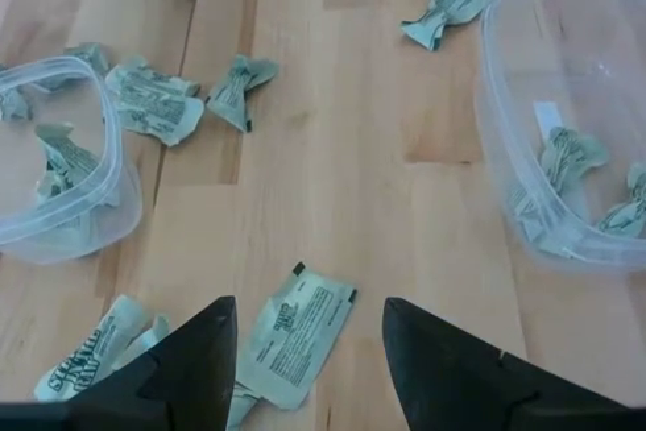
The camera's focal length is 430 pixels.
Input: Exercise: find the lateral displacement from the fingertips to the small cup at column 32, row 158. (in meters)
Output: 0.152 m left.
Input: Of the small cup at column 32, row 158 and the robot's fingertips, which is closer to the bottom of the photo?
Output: The robot's fingertips.
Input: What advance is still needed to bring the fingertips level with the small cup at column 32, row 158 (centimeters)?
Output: 15.4 cm.
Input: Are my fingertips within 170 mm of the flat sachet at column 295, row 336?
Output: Yes.
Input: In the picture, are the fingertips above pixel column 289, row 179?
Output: No.
